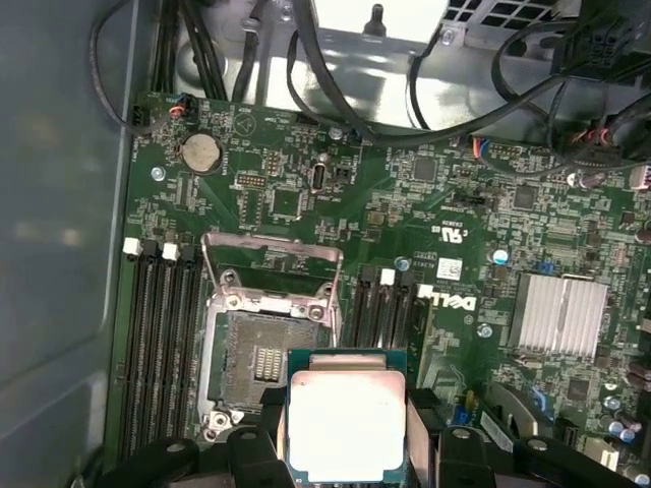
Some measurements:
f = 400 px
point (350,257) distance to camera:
22.9 centimeters
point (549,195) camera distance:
22.7 centimeters
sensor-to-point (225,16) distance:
23.4 centimeters
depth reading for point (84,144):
18.4 centimeters
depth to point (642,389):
23.6 centimeters
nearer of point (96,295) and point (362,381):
Point (362,381)
